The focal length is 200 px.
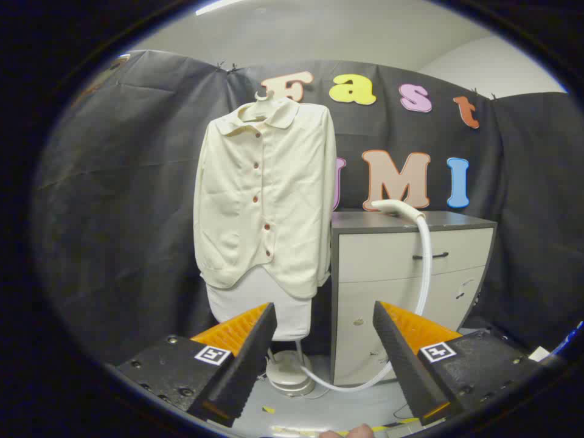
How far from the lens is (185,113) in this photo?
0.67 meters

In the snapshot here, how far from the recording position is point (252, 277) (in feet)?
1.79

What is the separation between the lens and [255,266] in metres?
0.54

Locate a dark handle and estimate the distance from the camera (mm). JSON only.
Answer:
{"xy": [443, 255], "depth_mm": 417}

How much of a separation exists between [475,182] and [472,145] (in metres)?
0.26

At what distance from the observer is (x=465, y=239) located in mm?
410

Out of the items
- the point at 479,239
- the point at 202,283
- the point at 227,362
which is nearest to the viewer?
the point at 227,362

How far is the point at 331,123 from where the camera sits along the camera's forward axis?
1.716 ft

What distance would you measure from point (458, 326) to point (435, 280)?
35.8 centimetres

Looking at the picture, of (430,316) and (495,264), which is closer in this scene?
(430,316)

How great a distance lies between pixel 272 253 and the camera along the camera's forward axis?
0.52 m

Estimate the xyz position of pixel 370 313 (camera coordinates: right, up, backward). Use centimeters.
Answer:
(22.4, -32.6, -49.9)

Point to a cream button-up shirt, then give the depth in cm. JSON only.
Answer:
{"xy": [263, 194], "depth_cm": 52.2}

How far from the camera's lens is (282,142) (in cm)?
50.5

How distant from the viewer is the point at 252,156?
20.54 inches

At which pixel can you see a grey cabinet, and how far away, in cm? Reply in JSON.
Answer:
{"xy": [409, 267], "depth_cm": 45.1}

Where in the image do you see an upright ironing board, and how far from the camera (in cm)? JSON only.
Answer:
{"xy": [255, 300], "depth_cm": 54.9}

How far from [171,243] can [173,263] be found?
0.08m

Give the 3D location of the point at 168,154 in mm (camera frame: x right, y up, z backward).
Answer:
(-499, 289, -636)

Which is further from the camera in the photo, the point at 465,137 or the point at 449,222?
the point at 465,137

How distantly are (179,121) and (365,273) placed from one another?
3.136 feet
